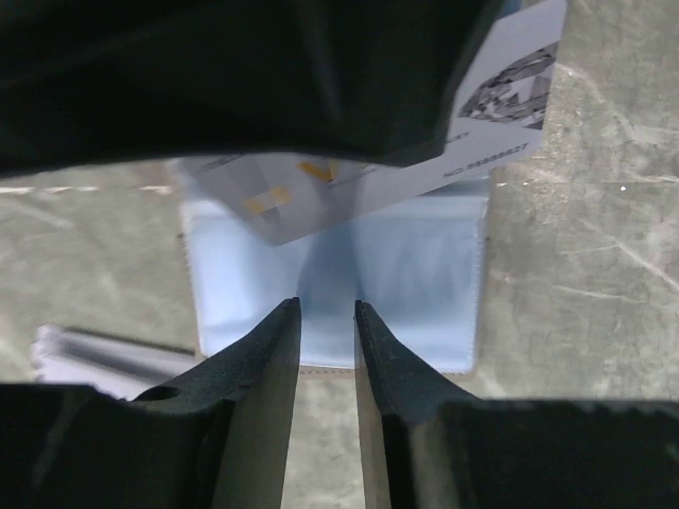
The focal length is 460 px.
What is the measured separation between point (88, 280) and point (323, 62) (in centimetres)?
14.4

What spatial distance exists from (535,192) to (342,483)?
0.510ft

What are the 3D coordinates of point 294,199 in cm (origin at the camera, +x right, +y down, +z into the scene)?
(-1.2, -1.5, 12.4)

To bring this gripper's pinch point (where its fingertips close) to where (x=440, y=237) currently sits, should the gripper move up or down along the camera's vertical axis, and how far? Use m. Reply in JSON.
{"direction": "up", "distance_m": 0.024}

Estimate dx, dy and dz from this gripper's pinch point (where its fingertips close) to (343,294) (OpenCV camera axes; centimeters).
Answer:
(0.5, -0.5, 1.0)

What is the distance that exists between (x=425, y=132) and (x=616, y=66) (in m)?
0.069

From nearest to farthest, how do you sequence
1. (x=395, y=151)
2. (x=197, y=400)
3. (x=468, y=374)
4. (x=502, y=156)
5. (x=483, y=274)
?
(x=197, y=400)
(x=395, y=151)
(x=502, y=156)
(x=483, y=274)
(x=468, y=374)

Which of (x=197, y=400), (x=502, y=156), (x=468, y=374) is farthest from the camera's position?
(x=468, y=374)

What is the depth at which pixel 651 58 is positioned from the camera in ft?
0.403

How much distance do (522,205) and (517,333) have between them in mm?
50

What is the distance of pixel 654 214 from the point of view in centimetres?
14.2

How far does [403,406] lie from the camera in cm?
7.0

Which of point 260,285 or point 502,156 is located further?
point 260,285

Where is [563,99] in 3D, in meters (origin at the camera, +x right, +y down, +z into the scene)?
(0.064, -0.044, 0.130)

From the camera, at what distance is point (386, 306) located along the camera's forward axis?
16.0 centimetres

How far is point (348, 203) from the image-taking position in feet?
0.436

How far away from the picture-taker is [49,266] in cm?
17.2

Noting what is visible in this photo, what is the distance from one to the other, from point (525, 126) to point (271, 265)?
0.295ft

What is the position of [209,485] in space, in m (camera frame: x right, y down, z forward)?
(-0.016, 0.029, 0.058)

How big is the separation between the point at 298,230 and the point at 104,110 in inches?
3.23

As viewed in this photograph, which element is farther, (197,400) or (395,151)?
(395,151)

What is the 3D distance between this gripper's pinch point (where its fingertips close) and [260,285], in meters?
0.028

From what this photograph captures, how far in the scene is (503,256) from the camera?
15.3 cm

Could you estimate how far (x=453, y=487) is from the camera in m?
0.034

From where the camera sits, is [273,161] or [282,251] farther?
[282,251]

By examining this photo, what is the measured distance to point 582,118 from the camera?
13.1cm

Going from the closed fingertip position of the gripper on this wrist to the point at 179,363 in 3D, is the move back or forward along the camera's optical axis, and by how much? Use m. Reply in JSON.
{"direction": "forward", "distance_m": 0.034}
